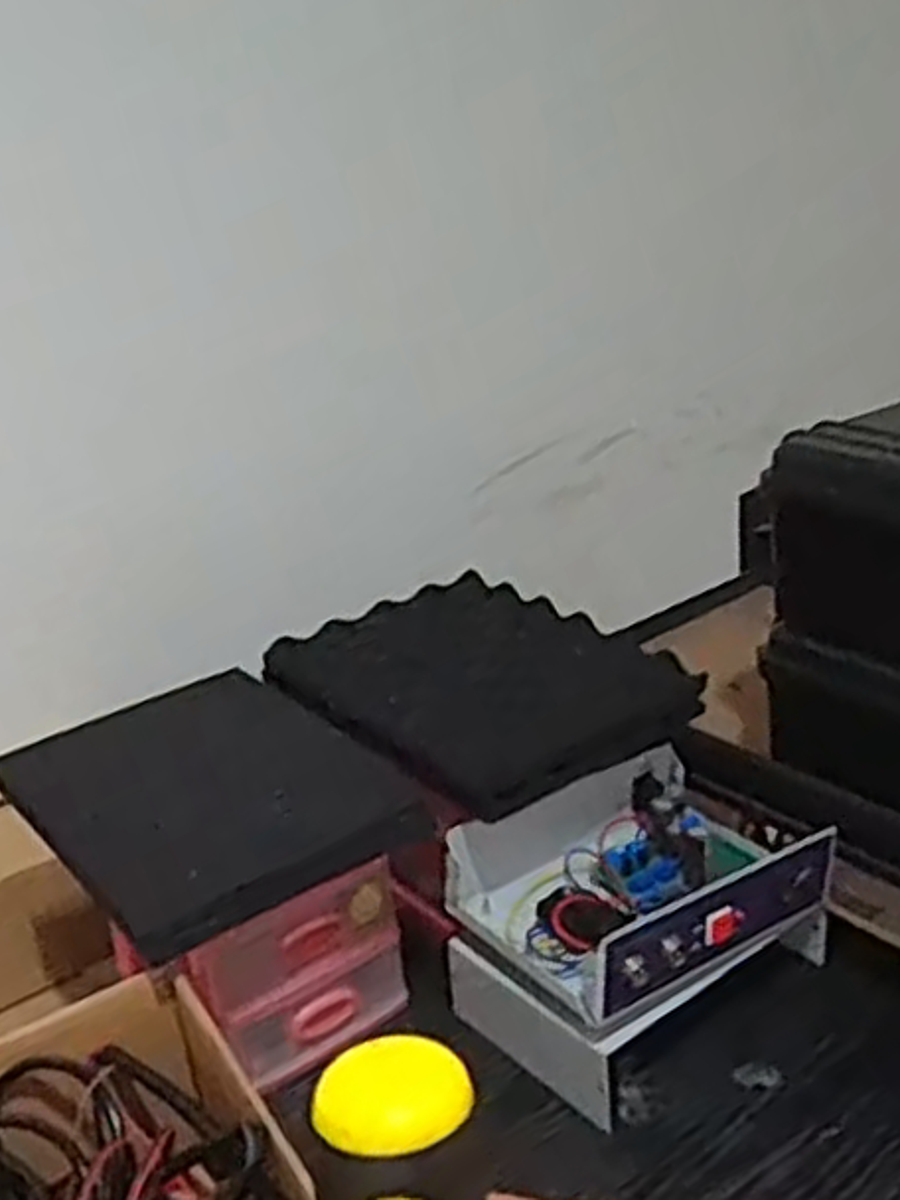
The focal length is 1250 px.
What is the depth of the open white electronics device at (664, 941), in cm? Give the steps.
Edges: (446, 944), (825, 944)
Actual span ≈ 24.6 cm
Span in the image = 825 − 446 = 379 px
Depth = focal length × actual span / span in the image = 1250 × 24.6 / 379 = 81.1 cm
